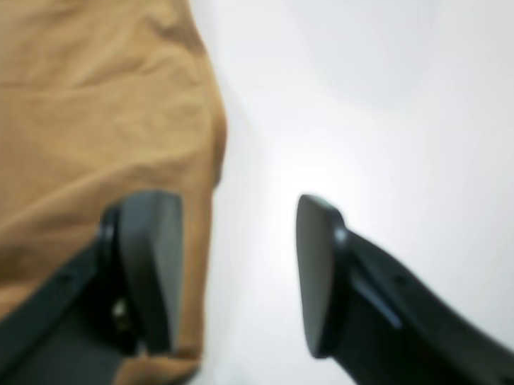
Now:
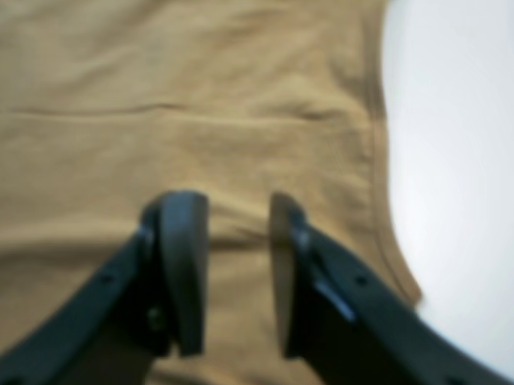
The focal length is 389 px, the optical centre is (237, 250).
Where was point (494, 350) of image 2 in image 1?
hidden
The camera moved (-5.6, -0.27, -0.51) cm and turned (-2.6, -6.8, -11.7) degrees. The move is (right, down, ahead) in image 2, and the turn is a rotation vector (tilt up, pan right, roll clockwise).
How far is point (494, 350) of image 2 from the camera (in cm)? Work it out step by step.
Match in image 1: hidden, so can't triangulate
Depth by eye ≈ 18.0 cm
